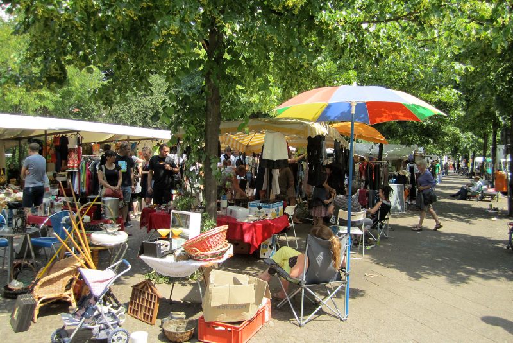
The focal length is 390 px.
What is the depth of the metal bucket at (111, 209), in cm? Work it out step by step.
Endpoints: (114, 197), (114, 221)
Physical size ≈ 37.8 cm
Apparent size = 221 - 197 = 24 px
Distance from the camera = focal length × physical size / apparent size = 390 × 37.8 / 24 = 614.2 cm
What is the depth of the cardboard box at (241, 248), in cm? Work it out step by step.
Endpoints: (232, 247), (250, 247)
Physical size ≈ 31.0 cm
Apparent size = 250 - 232 = 18 px
Distance from the camera = focal length × physical size / apparent size = 390 × 31.0 / 18 = 671.7 cm
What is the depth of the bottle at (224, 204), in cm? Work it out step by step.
Endpoints: (223, 194), (223, 211)
Physical size ≈ 29.0 cm
Apparent size = 211 - 194 = 17 px
Distance from the camera = focal length × physical size / apparent size = 390 × 29.0 / 17 = 665.3 cm
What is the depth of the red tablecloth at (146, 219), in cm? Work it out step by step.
Endpoints: (150, 207), (140, 228)
Physical size ≈ 39.3 cm
Apparent size = √((150 - 140)² + (228 - 207)²) = 23 px
Distance from the camera = focal length × physical size / apparent size = 390 × 39.3 / 23 = 666.4 cm
